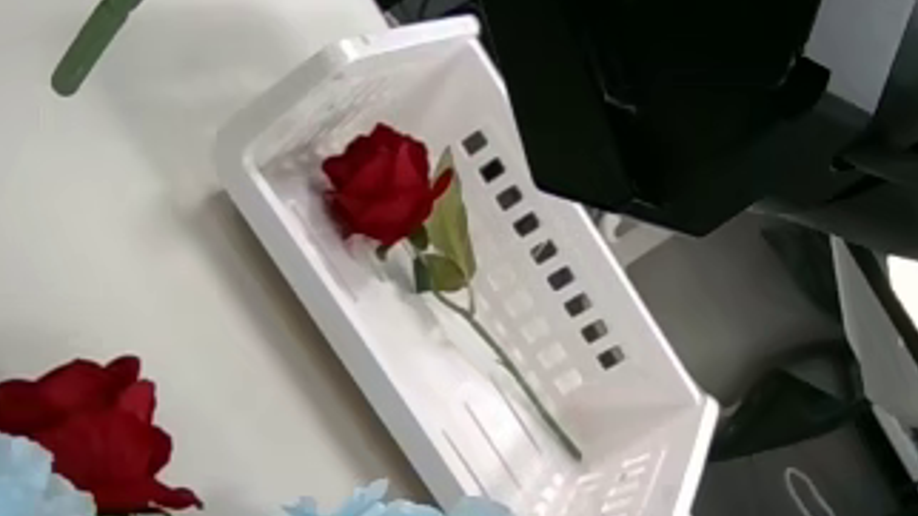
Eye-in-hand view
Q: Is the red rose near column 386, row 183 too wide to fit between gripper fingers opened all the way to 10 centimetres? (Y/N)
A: N.
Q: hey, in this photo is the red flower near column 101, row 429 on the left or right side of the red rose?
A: Left.
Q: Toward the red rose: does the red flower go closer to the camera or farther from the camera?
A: Farther.
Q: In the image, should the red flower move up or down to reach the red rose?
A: Up.
